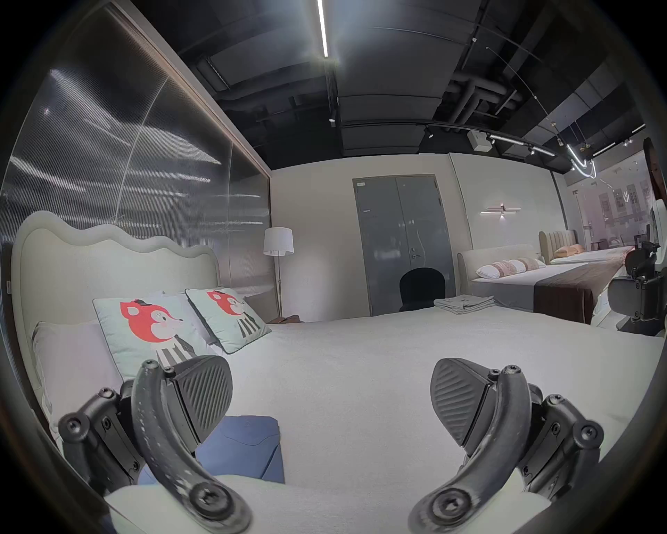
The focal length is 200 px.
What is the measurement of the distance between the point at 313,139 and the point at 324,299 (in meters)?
2.82

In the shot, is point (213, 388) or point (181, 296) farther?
point (181, 296)

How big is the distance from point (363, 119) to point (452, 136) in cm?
218.1

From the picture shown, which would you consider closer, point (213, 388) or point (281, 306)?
point (213, 388)

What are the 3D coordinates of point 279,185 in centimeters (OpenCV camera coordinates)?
(-93.4, -137.9, 310.0)

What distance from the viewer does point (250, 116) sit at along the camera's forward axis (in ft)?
8.77

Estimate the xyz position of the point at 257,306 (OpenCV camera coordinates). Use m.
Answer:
(-0.931, 0.484, 2.250)

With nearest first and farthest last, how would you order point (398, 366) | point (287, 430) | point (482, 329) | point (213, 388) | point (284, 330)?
point (213, 388) < point (287, 430) < point (398, 366) < point (482, 329) < point (284, 330)

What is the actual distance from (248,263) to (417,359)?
6.943 feet

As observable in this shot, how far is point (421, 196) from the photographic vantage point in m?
2.89

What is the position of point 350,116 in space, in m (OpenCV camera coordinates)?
(0.206, -1.938, 2.067)

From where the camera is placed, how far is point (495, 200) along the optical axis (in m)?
2.74

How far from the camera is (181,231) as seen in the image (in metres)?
1.15

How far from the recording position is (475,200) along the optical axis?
9.147 feet

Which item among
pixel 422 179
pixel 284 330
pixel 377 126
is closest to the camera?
pixel 284 330

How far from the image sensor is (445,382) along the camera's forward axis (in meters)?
0.08

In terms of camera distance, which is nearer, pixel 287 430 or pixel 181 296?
pixel 287 430

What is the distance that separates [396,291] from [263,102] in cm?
357.2

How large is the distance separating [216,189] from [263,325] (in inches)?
56.38

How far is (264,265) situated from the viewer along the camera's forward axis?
8.635 ft

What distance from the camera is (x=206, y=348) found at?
58.2cm

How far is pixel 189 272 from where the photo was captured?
1112 millimetres

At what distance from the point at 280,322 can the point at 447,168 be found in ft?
11.78
